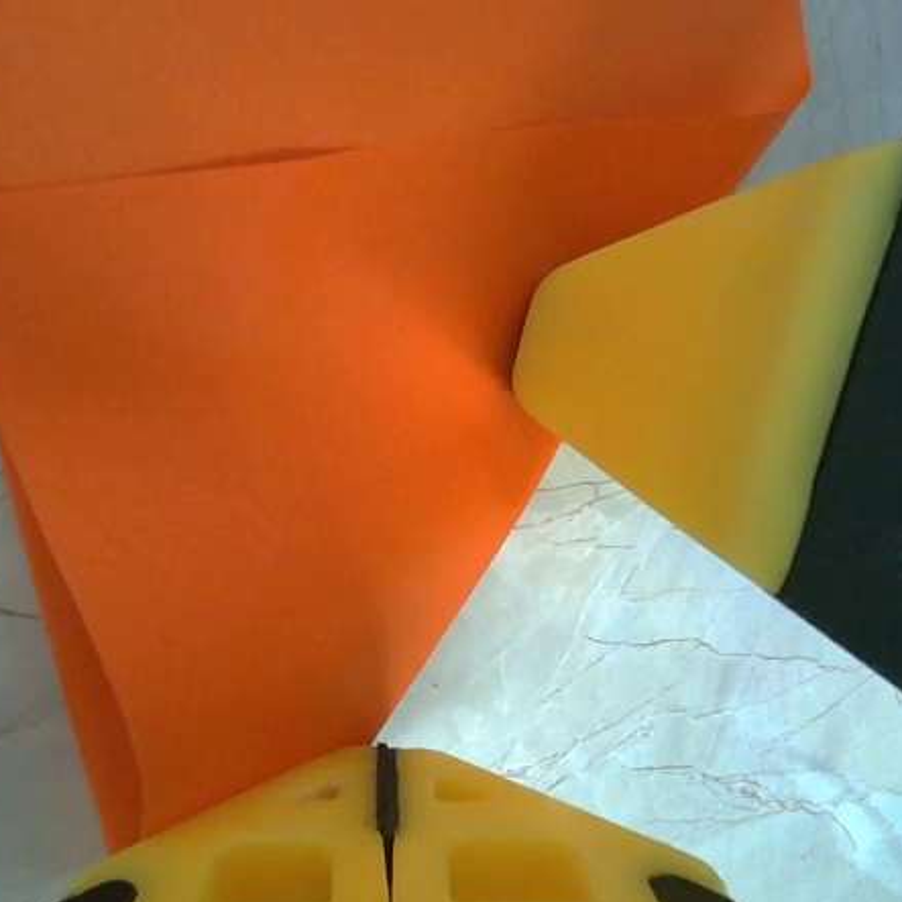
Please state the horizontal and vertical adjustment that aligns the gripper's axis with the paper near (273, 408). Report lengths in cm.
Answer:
left 1.1cm; up 4.6cm
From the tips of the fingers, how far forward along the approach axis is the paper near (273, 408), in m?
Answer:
roughly 0.005m
